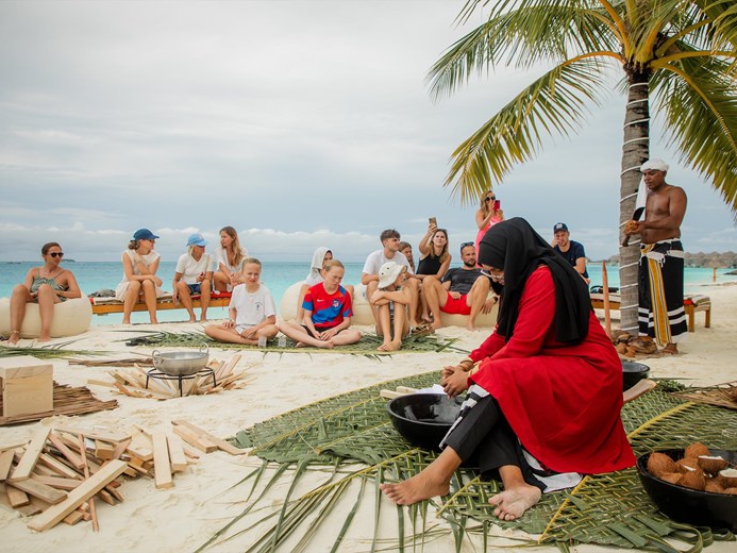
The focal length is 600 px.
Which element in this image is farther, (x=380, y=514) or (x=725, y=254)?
(x=725, y=254)

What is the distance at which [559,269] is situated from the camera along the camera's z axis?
3.04 m

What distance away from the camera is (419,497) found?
2.79 meters

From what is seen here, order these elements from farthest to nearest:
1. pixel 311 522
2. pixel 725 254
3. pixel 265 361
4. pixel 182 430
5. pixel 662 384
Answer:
pixel 725 254
pixel 265 361
pixel 662 384
pixel 182 430
pixel 311 522

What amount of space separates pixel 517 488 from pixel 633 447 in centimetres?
119

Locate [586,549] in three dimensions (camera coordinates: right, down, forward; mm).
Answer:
(894, 1118, 2440)

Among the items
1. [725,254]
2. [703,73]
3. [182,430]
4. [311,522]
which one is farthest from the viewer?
[725,254]

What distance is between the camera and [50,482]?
3003 millimetres

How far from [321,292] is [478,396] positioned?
503cm

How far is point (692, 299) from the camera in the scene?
29.6 feet

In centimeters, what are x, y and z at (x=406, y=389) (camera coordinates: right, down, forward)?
(27, 81, 428)

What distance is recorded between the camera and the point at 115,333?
8.91 m

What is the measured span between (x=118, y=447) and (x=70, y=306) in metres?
6.12

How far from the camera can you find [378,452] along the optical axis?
341cm

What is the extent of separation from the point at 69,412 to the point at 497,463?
330 centimetres

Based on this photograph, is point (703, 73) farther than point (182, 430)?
Yes

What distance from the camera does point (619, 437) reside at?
3.14m

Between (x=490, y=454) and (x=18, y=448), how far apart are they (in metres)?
2.59

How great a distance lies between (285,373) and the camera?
6.06 m

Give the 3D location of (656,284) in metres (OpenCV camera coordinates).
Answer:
(3.40, 0.09, 7.00)

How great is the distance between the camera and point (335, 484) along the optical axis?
9.79 ft

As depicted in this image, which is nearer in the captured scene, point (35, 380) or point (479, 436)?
point (479, 436)

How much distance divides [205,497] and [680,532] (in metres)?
2.20
